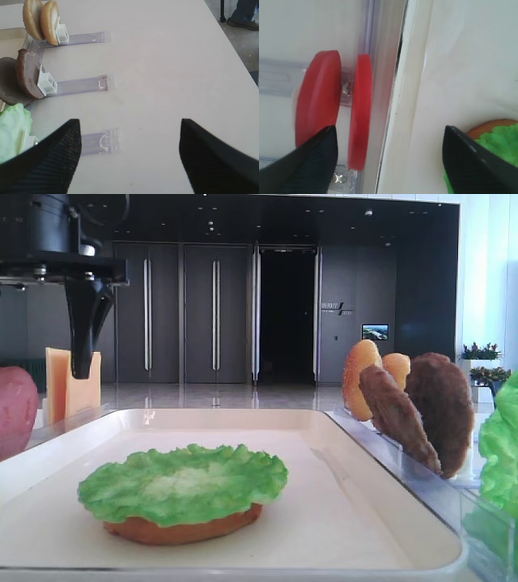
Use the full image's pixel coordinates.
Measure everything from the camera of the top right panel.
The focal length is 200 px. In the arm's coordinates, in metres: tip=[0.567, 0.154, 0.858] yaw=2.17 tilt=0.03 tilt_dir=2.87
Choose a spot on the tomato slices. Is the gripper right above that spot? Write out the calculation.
Tomato slices: pixel (336, 109)
Where the gripper would land: (387, 90)
Offset right in the image ≈ -0.044 m
Offset up in the image ≈ -0.006 m
Image right, in the arm's axes = (cos(yaw), sin(yaw)) = (cos(2.17), sin(2.17)) = (-0.564, 0.826)
Image up, in the arm's axes = (-sin(yaw), cos(yaw)) = (-0.826, -0.564)
Move = offset right × image right + offset up × image up = -0.044 × (-0.564, 0.826) + (-0.006) × (-0.826, -0.564) = (0.030, -0.033) m
Goal = tip + move = (0.567, 0.154) + (0.030, -0.033) = (0.597, 0.121) m
Length of the move = √(0.030² + (-0.033)²) = 0.045 m
Lined up (within 0.02 m)? 0.045 ≥ 0.02, so no
